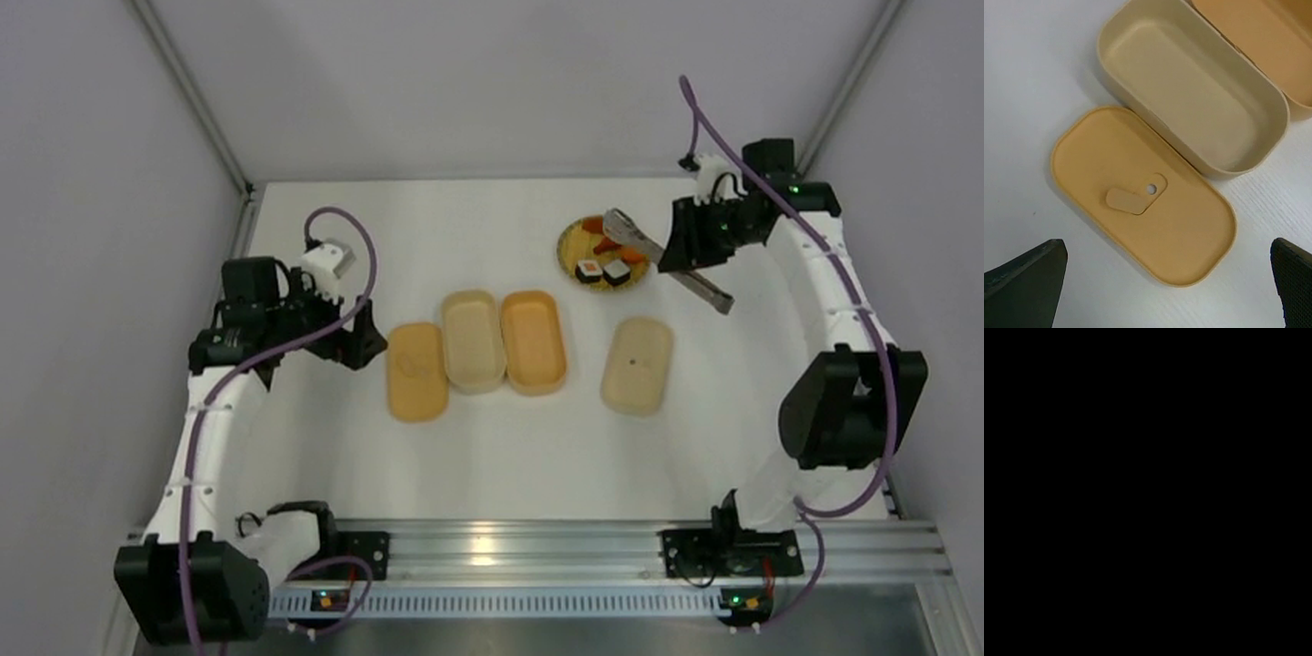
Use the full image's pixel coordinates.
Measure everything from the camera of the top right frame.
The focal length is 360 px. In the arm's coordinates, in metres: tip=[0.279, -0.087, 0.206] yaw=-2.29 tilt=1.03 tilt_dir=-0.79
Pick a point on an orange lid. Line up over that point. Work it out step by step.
Orange lid: pixel (1140, 198)
Where the gripper would land: (1144, 255)
Error right in the image ≈ -0.005 m
Error up in the image ≈ 0.051 m
Image right, in the arm's axes = (cos(yaw), sin(yaw)) = (cos(-2.29), sin(-2.29)) = (-0.659, -0.752)
Image up, in the arm's axes = (-sin(yaw), cos(yaw)) = (0.752, -0.659)
Move = error right · image right + error up · image up = -0.005 · (-0.659, -0.752) + 0.051 · (0.752, -0.659) = (0.042, -0.030) m
Target = tip + move = (0.279, -0.087) + (0.042, -0.030) = (0.321, -0.117) m
Length of the move = √(0.042² + (-0.030)²) = 0.052 m
Lined up before the move (within 0.02 m)? 0.052 ≥ 0.02, so no
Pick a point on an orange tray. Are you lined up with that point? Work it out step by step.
Orange tray: pixel (1277, 38)
Where the gripper would land: (1144, 255)
Error right in the image ≈ 0.140 m
Error up in the image ≈ 0.227 m
Image right, in the arm's axes = (cos(yaw), sin(yaw)) = (cos(-2.29), sin(-2.29)) = (-0.659, -0.752)
Image up, in the arm's axes = (-sin(yaw), cos(yaw)) = (0.752, -0.659)
Move = error right · image right + error up · image up = 0.140 · (-0.659, -0.752) + 0.227 · (0.752, -0.659) = (0.078, -0.255) m
Target = tip + move = (0.279, -0.087) + (0.078, -0.255) = (0.357, -0.342) m
Length of the move = √(0.078² + (-0.255)²) = 0.267 m
Lined up (within 0.02 m)? 0.267 ≥ 0.02, so no
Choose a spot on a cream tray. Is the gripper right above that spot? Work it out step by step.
Cream tray: pixel (1195, 97)
Where the gripper would land: (1144, 255)
Error right in the image ≈ 0.050 m
Error up in the image ≈ 0.155 m
Image right, in the arm's axes = (cos(yaw), sin(yaw)) = (cos(-2.29), sin(-2.29)) = (-0.659, -0.752)
Image up, in the arm's axes = (-sin(yaw), cos(yaw)) = (0.752, -0.659)
Move = error right · image right + error up · image up = 0.050 · (-0.659, -0.752) + 0.155 · (0.752, -0.659) = (0.084, -0.140) m
Target = tip + move = (0.279, -0.087) + (0.084, -0.140) = (0.363, -0.227) m
Length of the move = √(0.084² + (-0.140)²) = 0.163 m
Lined up (within 0.02 m)? 0.163 ≥ 0.02, so no
